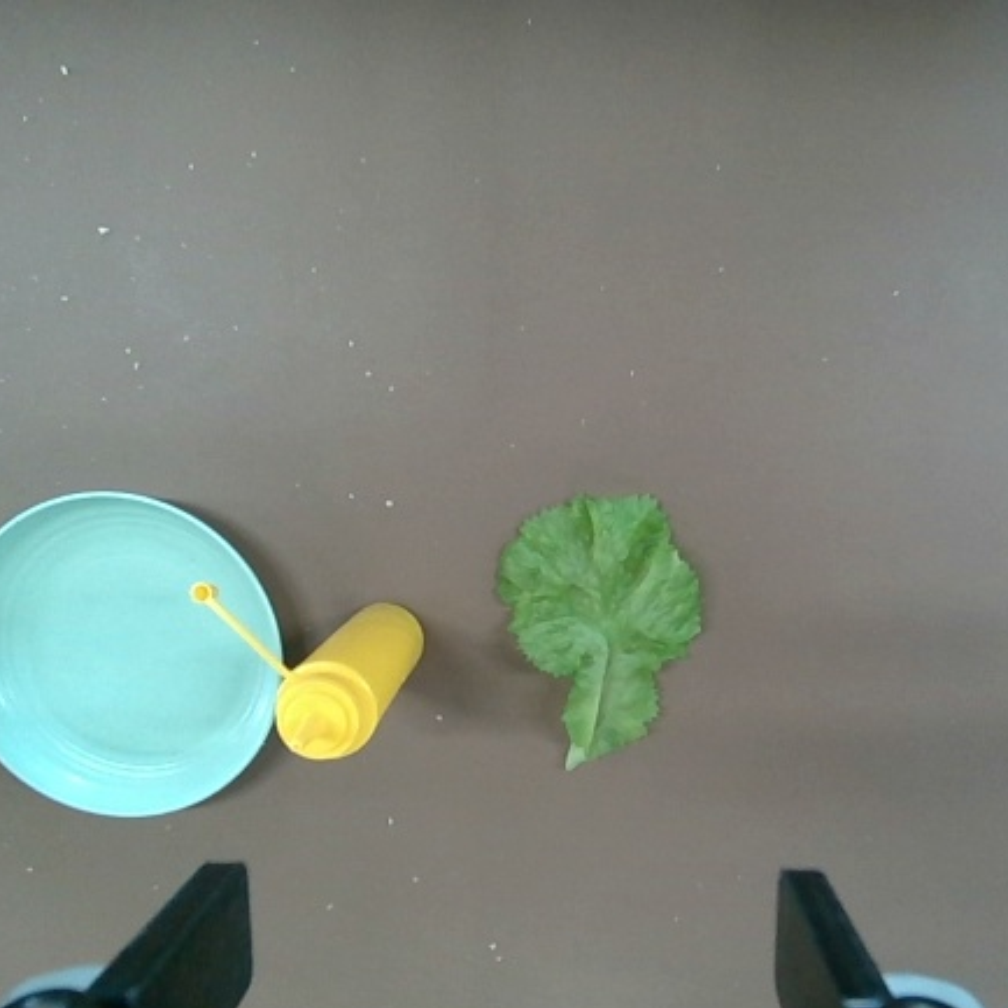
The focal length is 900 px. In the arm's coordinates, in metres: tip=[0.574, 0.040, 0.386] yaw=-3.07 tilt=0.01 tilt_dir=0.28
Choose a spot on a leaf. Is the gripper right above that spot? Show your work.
Leaf: pixel (599, 587)
Going straight down, the gripper lands at: (564, 587)
Error right in the picture ≈ 0.020 m
Error up in the picture ≈ 0.000 m
Picture right, in the arm's axes = (cos(yaw), sin(yaw)) = (cos(-3.07), sin(-3.07)) = (-0.997, -0.072)
Picture up, in the arm's axes = (-sin(yaw), cos(yaw)) = (0.072, -0.997)
Move = error right · picture right + error up · picture up = 0.020 · (-0.997, -0.072) + 0.000 · (0.072, -0.997) = (-0.020, -0.001) m
New position = tip + move = (0.574, 0.040) + (-0.020, -0.001) = (0.554, 0.039) m
Length of the move = √((-0.020)² + (-0.001)²) = 0.02002 m
Lined up (within 0.02 m)? 0.02002 ≥ 0.02, so no
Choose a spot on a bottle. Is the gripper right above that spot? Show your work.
Bottle: pixel (334, 699)
Going straight down, the gripper lands at: (564, 587)
Error right in the picture ≈ -0.101 m
Error up in the picture ≈ -0.029 m
Picture right, in the arm's axes = (cos(yaw), sin(yaw)) = (cos(-3.07), sin(-3.07)) = (-0.997, -0.072)
Picture up, in the arm's axes = (-sin(yaw), cos(yaw)) = (0.072, -0.997)
Move = error right · picture right + error up · picture up = -0.101 · (-0.997, -0.072) + (-0.029) · (0.072, -0.997) = (0.099, 0.036) m
New position = tip + move = (0.574, 0.040) + (0.099, 0.036) = (0.673, 0.076) m
Length of the move = √(0.099² + 0.036²) = 0.105 m
Lined up (within 0.02 m)? 0.105 ≥ 0.02, so no
